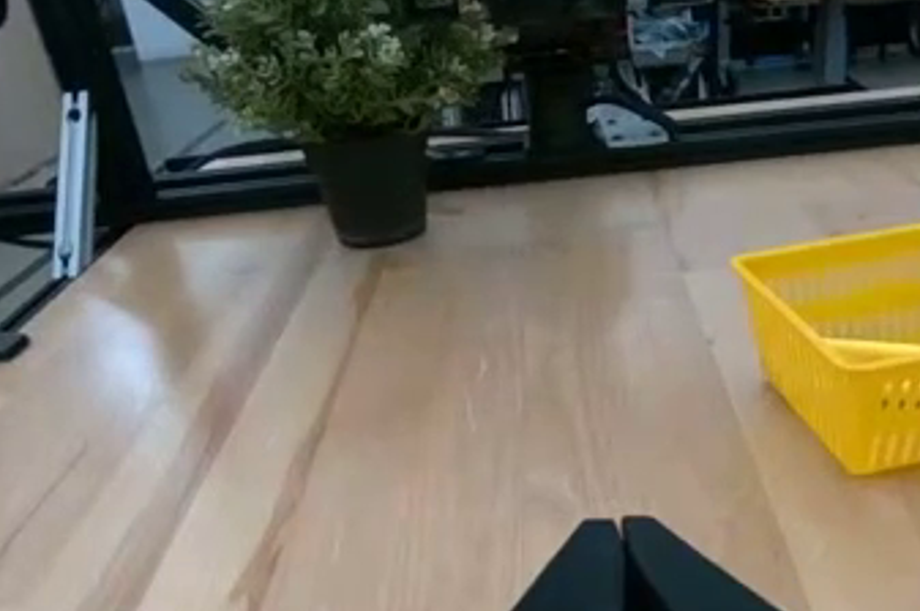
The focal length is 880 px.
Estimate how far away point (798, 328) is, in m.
0.333
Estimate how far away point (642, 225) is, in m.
0.601
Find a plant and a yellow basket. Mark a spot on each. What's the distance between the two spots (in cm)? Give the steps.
Plant: at (326, 72), depth: about 51.8 cm
Yellow basket: at (885, 366), depth: about 30.4 cm
Offset in the image plane: about 30.4 cm
Depth offset = 51.8 - 30.4 = 21.4 cm
Total distance = sqrt(offset in the image plane^2 + depth offset^2) = sqrt(30.4^2 + 21.4^2) = 37.2 cm
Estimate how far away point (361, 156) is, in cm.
56.6
